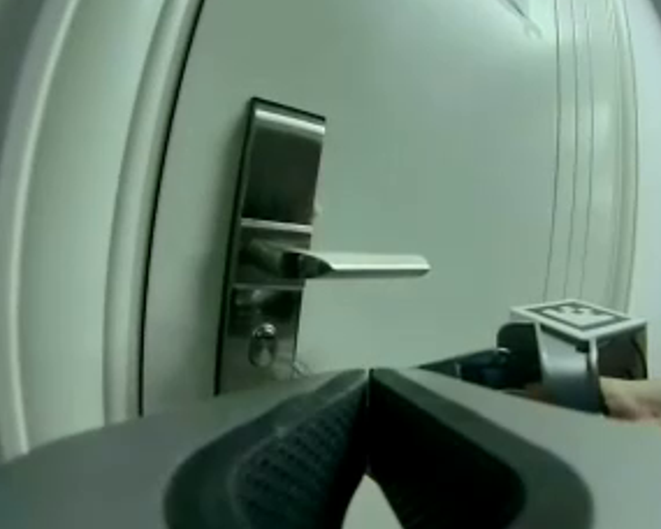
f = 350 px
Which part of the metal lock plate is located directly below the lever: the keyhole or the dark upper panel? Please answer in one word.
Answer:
Keyhole
What is the depth value of the door near 467,133? [m] Just the number.
Answer:
0.372
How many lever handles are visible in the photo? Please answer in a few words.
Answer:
One lever handle
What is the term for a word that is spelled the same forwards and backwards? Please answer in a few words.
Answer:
A palindrome
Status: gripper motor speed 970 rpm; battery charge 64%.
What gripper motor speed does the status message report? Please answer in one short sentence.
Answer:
The reported gripper motor speed is 970 rpm.
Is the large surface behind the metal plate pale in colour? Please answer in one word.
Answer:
Yes
